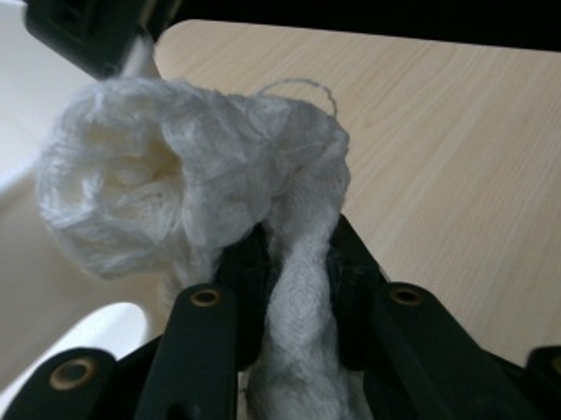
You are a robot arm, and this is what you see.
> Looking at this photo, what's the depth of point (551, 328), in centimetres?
about 17.1 cm
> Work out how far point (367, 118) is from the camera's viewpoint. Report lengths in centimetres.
about 28.7 cm
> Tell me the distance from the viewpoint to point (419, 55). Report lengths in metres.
about 0.327 m
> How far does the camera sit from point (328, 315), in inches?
about 3.0 in
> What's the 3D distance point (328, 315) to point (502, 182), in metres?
about 0.193 m
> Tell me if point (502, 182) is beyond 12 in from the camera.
no
